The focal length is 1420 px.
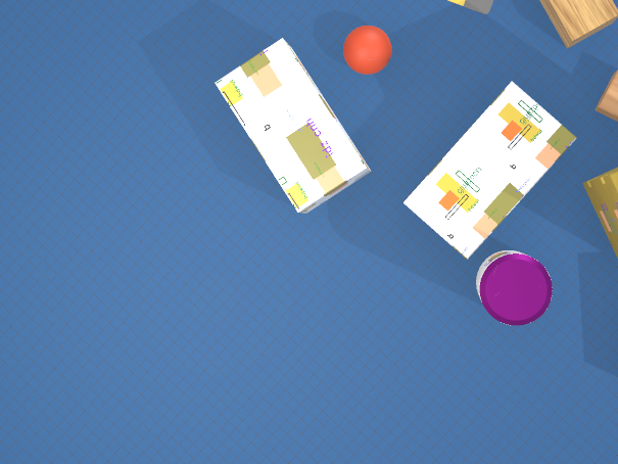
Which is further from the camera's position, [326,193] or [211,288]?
[211,288]

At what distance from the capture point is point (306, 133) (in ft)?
3.652

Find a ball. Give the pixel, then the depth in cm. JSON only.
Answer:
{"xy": [367, 49], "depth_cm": 114.1}

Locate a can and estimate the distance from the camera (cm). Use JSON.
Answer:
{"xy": [514, 287], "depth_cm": 103.7}

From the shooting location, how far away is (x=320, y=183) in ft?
3.649

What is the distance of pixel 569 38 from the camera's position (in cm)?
112.2

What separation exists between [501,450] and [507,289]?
19.3 centimetres

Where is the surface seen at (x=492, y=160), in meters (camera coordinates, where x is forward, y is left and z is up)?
(1.102, -0.143, 0.055)

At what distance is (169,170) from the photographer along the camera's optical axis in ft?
3.929

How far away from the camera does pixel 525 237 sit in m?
1.169

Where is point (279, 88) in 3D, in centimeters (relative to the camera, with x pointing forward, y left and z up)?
(111.5, 2.3, 11.3)

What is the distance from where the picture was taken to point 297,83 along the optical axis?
111.4 centimetres

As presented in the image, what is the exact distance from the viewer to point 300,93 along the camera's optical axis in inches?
43.83

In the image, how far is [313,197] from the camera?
1.113m

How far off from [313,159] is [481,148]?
0.432 ft

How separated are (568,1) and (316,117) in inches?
8.59

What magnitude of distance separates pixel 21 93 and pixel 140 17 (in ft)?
0.397

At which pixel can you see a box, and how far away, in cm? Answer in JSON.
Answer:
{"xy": [489, 170], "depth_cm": 110.2}
